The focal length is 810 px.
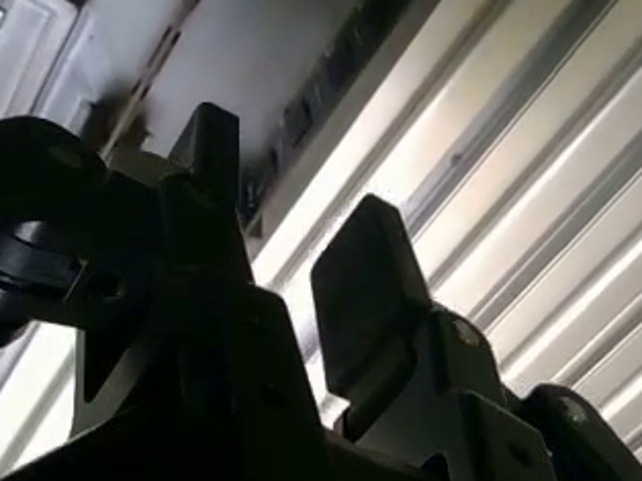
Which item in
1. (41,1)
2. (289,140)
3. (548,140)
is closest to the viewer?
(41,1)

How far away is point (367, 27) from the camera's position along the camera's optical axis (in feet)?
0.601

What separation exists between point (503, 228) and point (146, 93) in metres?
0.109

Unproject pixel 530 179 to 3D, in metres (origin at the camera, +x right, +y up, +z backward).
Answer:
(0.058, 0.017, -0.229)

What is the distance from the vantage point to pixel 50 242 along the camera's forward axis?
0.094m

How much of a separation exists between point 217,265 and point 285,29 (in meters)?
0.108

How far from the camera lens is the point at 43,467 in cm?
7.3

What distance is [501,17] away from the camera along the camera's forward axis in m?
0.204

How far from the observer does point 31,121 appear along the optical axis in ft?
0.349

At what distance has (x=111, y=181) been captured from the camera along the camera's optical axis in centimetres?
10.7

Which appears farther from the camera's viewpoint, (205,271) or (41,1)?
(41,1)

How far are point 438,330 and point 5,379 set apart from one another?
0.609ft

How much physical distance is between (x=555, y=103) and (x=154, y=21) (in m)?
0.106

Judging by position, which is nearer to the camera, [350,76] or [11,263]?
[11,263]

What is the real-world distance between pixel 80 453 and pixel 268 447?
18 millimetres

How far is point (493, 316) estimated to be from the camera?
10.00 inches

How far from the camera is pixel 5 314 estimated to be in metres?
0.094

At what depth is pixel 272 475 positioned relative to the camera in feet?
0.231

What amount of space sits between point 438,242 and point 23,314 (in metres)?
0.159

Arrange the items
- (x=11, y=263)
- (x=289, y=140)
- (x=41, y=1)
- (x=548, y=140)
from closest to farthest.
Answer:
(x=11, y=263)
(x=41, y=1)
(x=289, y=140)
(x=548, y=140)

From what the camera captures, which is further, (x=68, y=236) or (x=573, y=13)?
(x=573, y=13)

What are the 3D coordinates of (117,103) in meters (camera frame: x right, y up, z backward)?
(-0.051, 0.034, -0.198)

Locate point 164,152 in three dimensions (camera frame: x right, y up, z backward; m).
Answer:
(-0.040, 0.023, -0.205)
